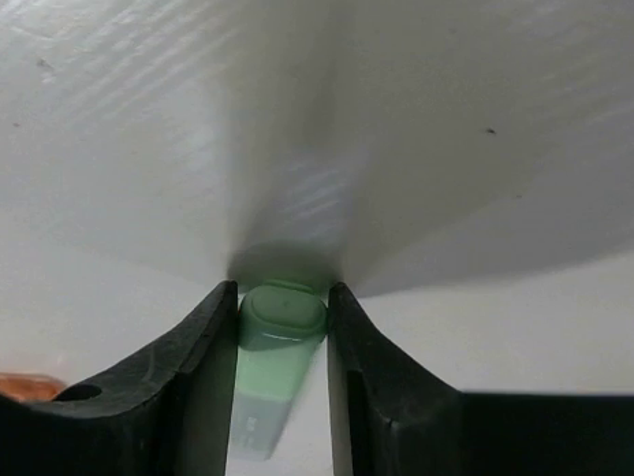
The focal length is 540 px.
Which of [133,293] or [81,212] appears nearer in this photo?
[81,212]

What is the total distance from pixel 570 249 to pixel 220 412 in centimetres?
9.2

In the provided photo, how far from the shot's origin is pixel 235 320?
0.132 meters

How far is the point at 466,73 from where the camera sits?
0.317 feet

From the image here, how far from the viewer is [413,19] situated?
0.293 feet

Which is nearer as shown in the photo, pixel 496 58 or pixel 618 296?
pixel 496 58

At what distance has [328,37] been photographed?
0.092 metres

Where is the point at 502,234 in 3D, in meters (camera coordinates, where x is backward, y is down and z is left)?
(-0.130, -0.001, -0.045)

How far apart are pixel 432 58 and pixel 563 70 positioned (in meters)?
0.024

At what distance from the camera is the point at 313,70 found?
9.7cm

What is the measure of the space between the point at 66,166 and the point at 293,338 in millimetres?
69

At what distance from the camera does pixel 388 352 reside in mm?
96

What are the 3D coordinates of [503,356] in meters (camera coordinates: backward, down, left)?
(-0.177, 0.039, -0.061)

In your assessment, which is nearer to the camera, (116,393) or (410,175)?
(116,393)

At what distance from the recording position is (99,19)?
0.091 metres

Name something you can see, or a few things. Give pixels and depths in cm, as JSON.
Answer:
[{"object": "held green marker", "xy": [272, 328], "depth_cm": 13.7}]

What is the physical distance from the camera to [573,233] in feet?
0.423
